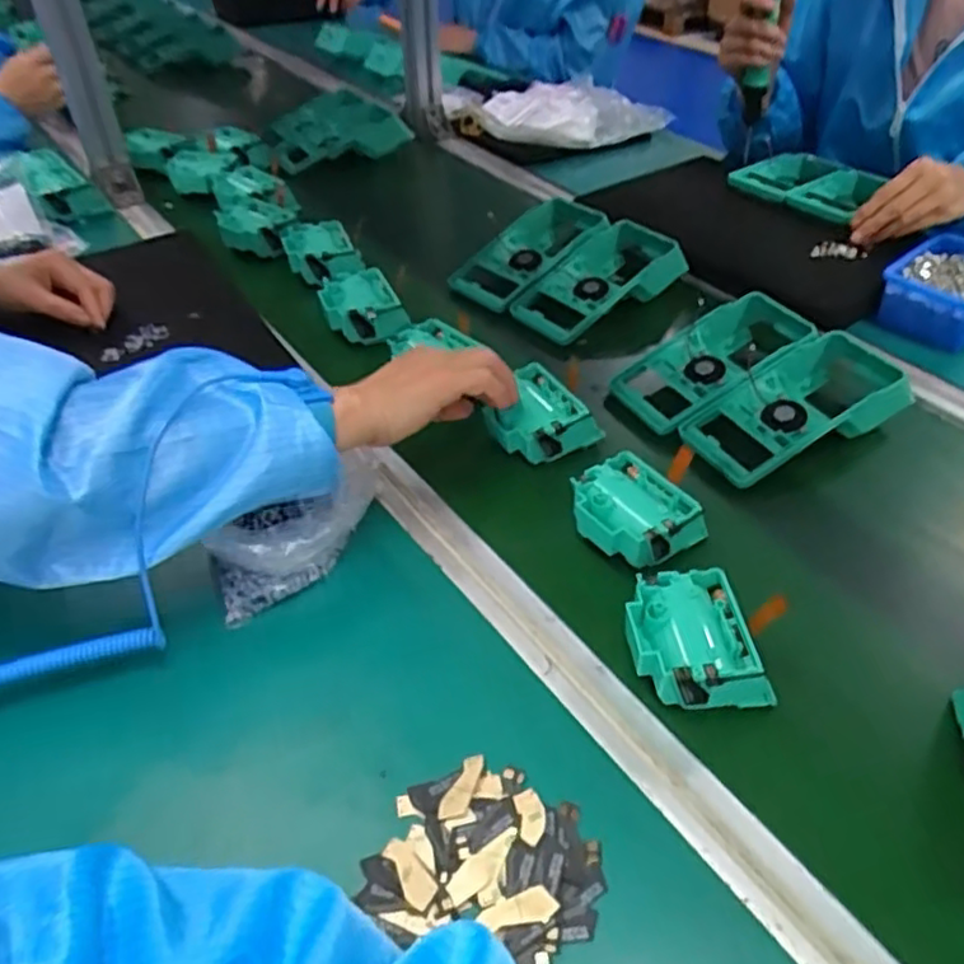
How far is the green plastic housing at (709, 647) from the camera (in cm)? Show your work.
Opposite edges: (638, 575), (775, 706)
True size ≈ 11.1 cm
Size in the image = √((775 − 638)² + (706 − 575)²) = 190 px
Focal length ≈ 770 px
Distance from the camera = focal length × true size ÷ size in the image = 770 × 11.1 ÷ 190 = 45.0 cm
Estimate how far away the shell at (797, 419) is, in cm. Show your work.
Opposite edges: (695, 454), (886, 360)
True size ≈ 17.2 cm
Size in the image = √((886 − 695)² + (454 − 360)²) = 213 px
Distance from the camera = focal length × true size ÷ size in the image = 770 × 17.2 ÷ 213 = 62.2 cm
